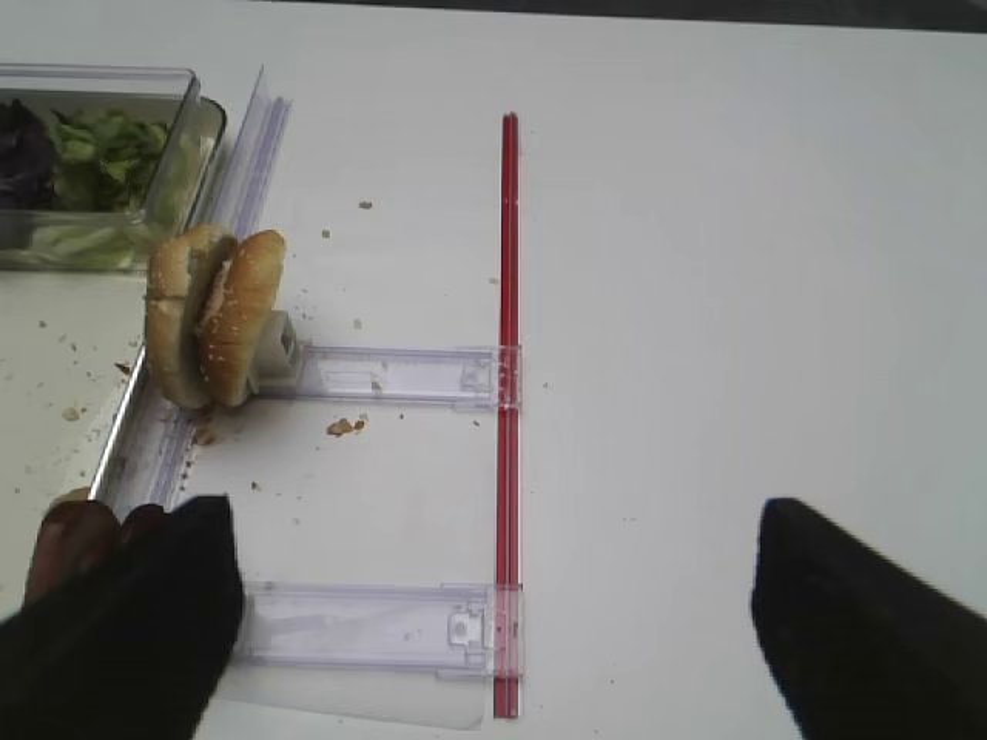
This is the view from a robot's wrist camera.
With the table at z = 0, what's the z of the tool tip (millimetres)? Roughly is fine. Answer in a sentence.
The tool tip's height over the table is 221 millimeters.

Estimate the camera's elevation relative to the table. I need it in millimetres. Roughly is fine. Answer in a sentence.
The camera is 336 millimeters above the table.

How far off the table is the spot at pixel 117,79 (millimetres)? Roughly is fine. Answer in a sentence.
The spot at pixel 117,79 is 42 millimeters above the table.

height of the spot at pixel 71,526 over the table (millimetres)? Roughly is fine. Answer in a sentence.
Measured up from the table, the spot at pixel 71,526 is at 68 millimeters.

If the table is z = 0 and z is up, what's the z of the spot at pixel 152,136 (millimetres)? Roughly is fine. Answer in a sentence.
Measured up from the table, the spot at pixel 152,136 is at 27 millimeters.

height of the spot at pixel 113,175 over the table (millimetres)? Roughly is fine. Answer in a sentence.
Measured up from the table, the spot at pixel 113,175 is at 25 millimeters.

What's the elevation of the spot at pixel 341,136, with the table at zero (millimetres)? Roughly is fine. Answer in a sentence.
Relative to the table, the height of the spot at pixel 341,136 is 0 millimeters.

